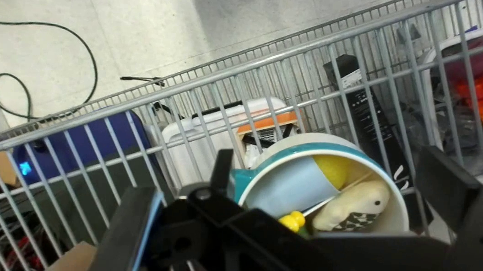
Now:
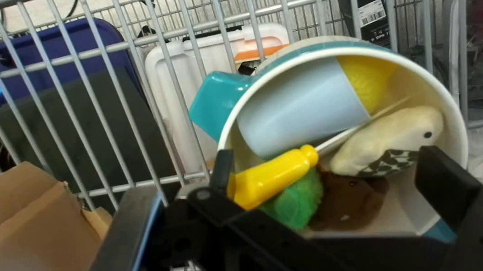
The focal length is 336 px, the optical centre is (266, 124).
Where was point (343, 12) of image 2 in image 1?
[330, 79]
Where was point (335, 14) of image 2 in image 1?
[324, 81]
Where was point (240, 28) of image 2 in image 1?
[241, 103]
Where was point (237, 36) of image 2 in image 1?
[239, 110]
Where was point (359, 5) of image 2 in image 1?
[342, 75]
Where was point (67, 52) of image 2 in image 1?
[93, 136]
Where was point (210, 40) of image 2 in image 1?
[216, 116]
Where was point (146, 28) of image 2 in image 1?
[157, 104]
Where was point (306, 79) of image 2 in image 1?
[291, 169]
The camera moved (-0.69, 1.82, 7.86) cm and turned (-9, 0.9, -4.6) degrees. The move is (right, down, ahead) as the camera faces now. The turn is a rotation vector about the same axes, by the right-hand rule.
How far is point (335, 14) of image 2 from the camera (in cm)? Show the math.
In image 1: (324, 81)
Lens distortion: small
With the camera's turn undone = (324, 81) rotated by (9, -0.9, 4.6) degrees = (326, 31)
Disparity in y = 31 - 14 = 17 px
Pixels from centre = 31 - 124 = -93 px
Depth = (focal length * move down - pixels from centre * move ahead) / disparity = (336 * 1.82 - (-93) * 7.86) / 17 = (611.52 - (-730.98)) / 17 = 1342.5 / 17 = 79.0 cm
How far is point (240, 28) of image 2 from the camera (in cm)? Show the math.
In image 1: (241, 103)
Lens distortion: small
With the camera's turn undone = (241, 103) rotated by (9, -0.9, 4.6) degrees = (239, 47)
Disparity in y = 47 - 28 = 19 px
Pixels from centre = 47 - 124 = -77 px
Depth = (focal length * move down - pixels from centre * move ahead) / disparity = (336 * 1.82 - (-77) * 7.86) / 19 = (611.52 - (-605.22)) / 19 = 1216.74 / 19 = 64.0 cm
